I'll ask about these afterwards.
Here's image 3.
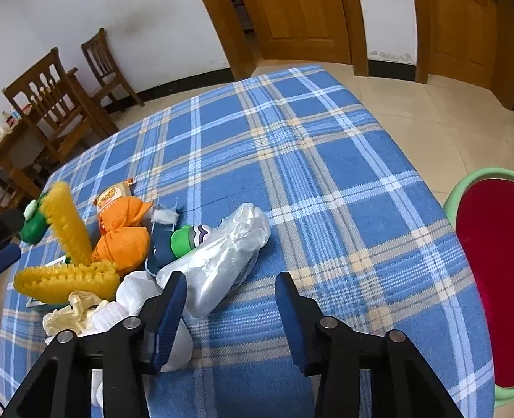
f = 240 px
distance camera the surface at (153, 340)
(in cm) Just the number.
6.5

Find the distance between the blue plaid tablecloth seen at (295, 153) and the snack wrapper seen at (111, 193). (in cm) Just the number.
17.5

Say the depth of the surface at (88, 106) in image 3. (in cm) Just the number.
110.1

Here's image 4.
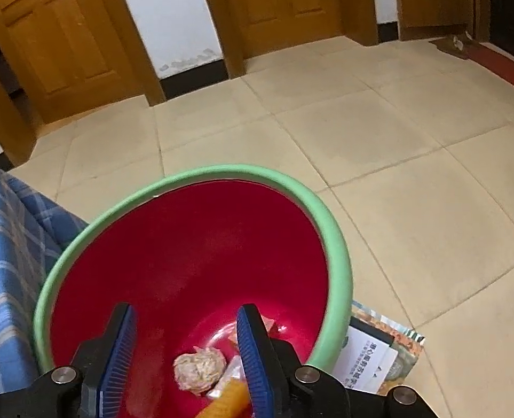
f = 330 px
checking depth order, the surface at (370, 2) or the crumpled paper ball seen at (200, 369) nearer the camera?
crumpled paper ball seen at (200, 369)

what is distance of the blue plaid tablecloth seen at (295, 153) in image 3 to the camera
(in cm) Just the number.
19.4

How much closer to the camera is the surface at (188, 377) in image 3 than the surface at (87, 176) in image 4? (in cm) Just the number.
117.2

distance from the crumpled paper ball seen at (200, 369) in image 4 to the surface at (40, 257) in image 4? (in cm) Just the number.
25.0

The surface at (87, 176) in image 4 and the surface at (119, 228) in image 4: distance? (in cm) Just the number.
116.2

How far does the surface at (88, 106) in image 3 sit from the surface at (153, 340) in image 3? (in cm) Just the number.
159.8

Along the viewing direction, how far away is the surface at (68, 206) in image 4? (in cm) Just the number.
116.0

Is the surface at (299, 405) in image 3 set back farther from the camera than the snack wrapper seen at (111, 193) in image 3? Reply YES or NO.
NO.

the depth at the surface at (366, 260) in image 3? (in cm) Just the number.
12.7

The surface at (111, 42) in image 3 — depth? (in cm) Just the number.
136.5

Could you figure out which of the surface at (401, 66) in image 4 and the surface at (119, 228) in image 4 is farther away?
surface at (401, 66) in image 4

